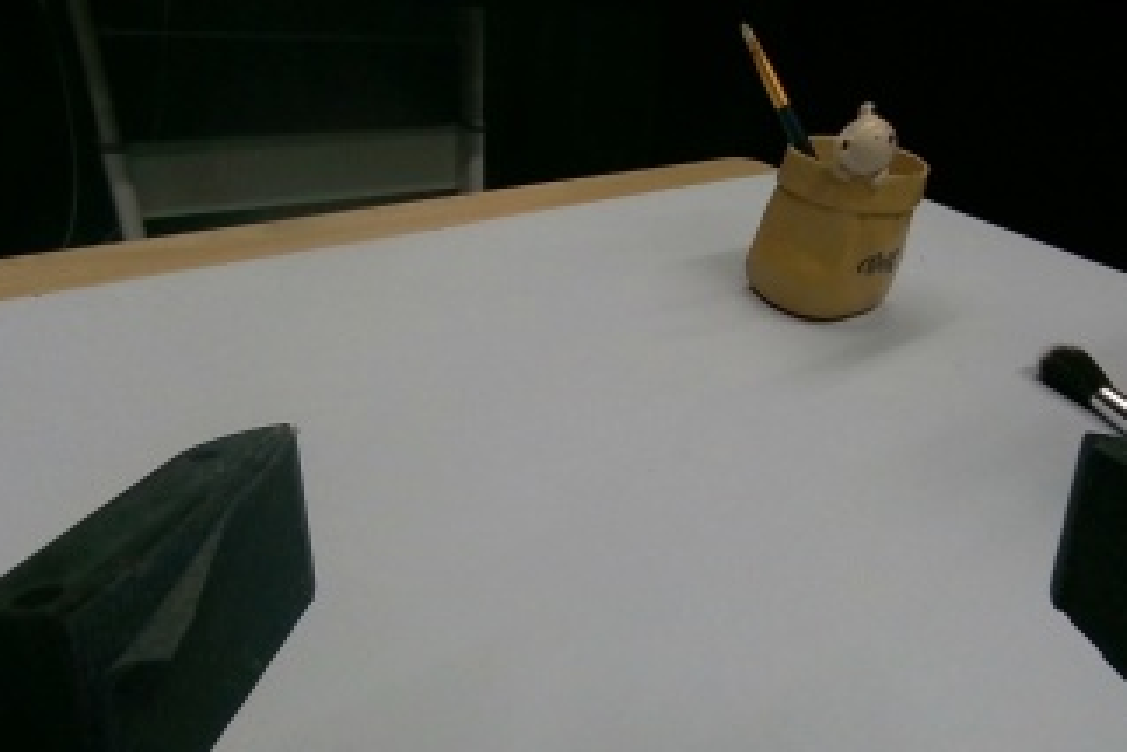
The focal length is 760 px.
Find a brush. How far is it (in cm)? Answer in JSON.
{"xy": [1072, 372], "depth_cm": 35.9}
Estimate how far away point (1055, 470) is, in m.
0.313
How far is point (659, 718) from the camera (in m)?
0.197
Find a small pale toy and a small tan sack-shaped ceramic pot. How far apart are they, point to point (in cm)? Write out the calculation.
Small pale toy: pixel (866, 141), depth: about 34.4 cm
Small tan sack-shaped ceramic pot: pixel (824, 257), depth: about 38.1 cm
Difference in the image plane: about 4.6 cm
Depth difference = 38.1 - 34.4 = 3.7 cm
Total distance = sqrt(difference in the image plane^2 + depth difference^2) = sqrt(4.6^2 + 3.7^2) = 5.9 cm
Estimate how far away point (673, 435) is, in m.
0.304
